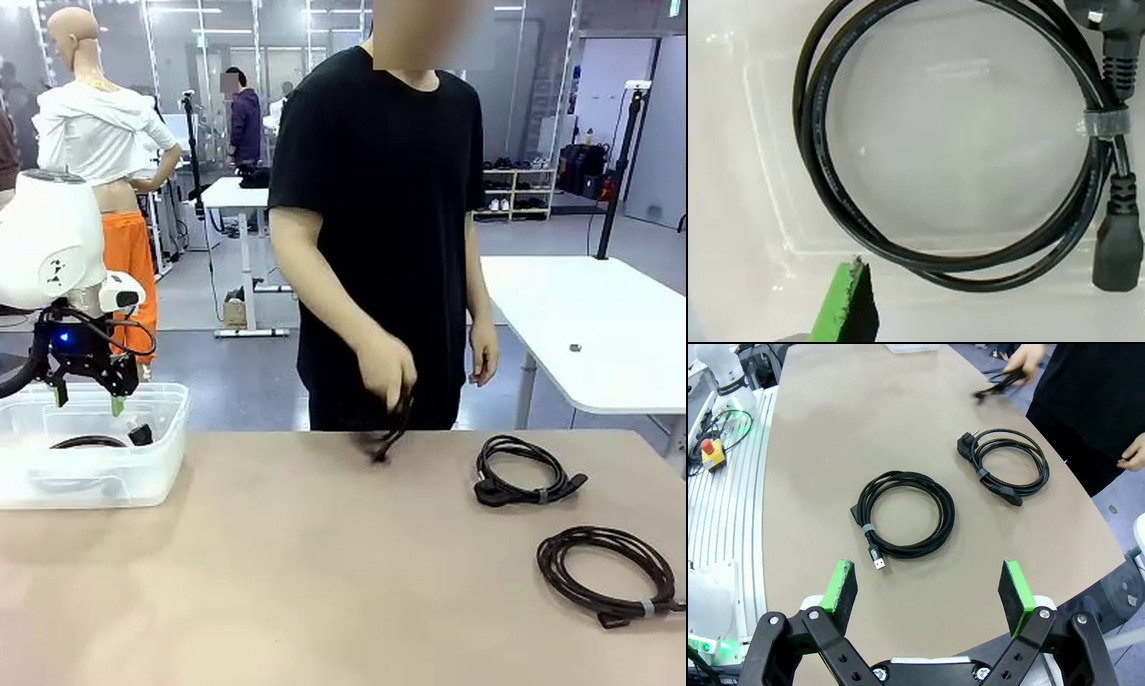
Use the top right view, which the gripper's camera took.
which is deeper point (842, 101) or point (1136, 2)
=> point (842, 101)
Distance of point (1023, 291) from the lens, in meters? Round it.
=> 0.28
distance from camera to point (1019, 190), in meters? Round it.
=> 0.27
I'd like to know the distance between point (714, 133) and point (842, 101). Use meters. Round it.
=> 0.08
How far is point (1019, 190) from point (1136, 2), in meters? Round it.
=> 0.11
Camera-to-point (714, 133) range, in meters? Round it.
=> 0.30
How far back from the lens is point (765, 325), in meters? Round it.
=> 0.30
